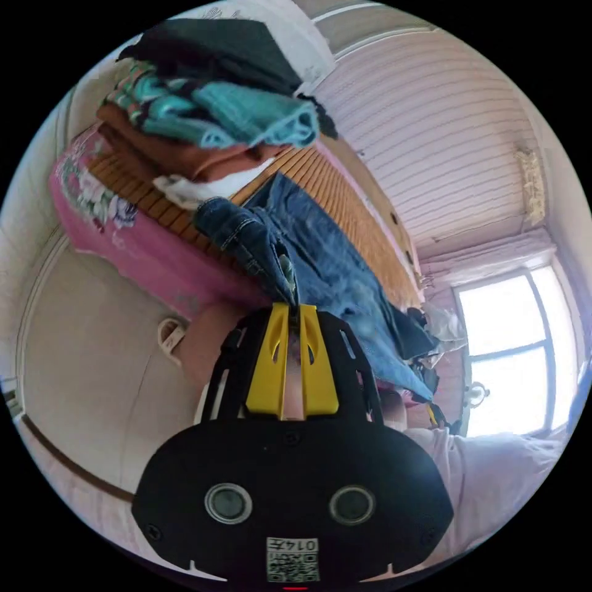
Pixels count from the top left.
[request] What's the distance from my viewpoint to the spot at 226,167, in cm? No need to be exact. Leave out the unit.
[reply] 15
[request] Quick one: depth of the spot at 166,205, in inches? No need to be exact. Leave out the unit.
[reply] 9
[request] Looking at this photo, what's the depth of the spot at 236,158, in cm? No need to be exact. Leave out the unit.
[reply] 16
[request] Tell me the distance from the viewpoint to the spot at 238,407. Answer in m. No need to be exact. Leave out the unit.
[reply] 0.06
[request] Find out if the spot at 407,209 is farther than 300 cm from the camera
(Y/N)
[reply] N
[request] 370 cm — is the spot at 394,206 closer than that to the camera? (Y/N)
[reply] Y
